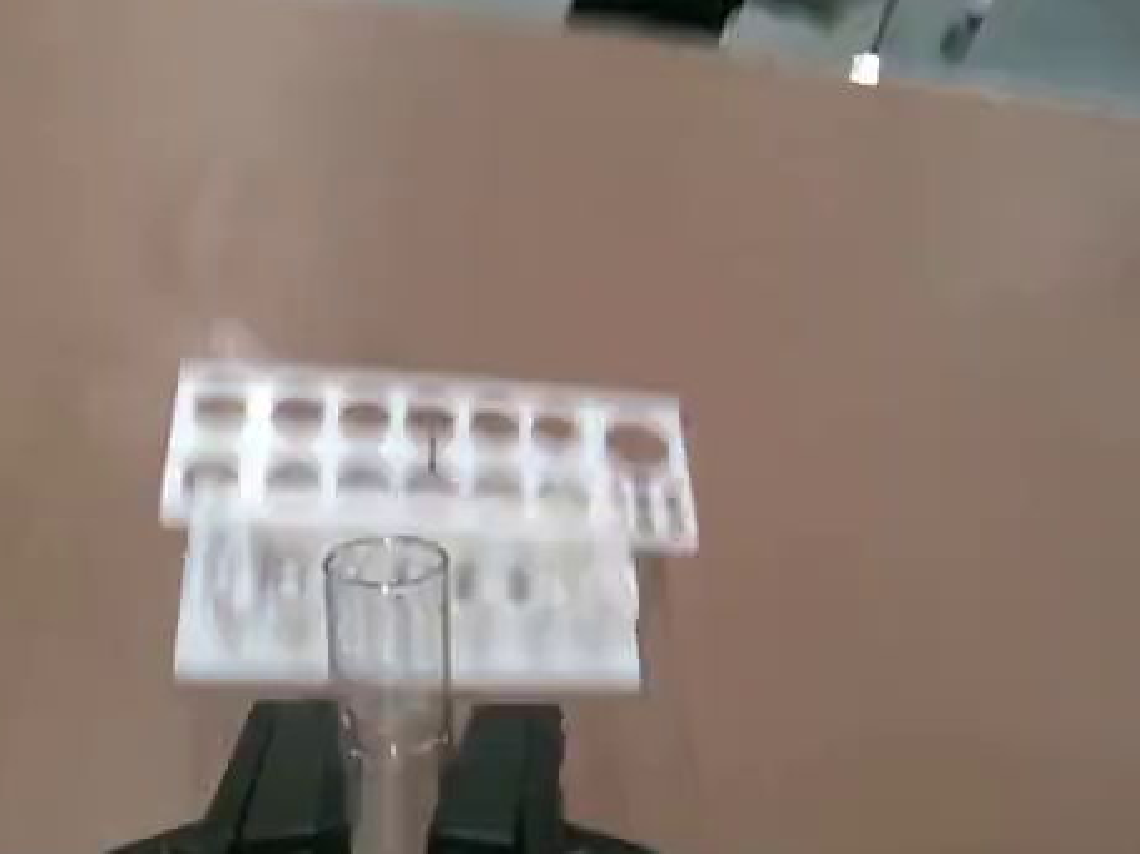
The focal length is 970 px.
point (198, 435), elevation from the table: 97 millimeters.
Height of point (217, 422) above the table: 97 millimeters.
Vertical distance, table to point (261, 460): 96 millimeters.
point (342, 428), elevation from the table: 98 millimeters.
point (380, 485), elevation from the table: 97 millimeters.
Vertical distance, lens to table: 434 millimeters.
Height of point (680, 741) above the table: 0 millimeters.
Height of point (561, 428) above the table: 96 millimeters.
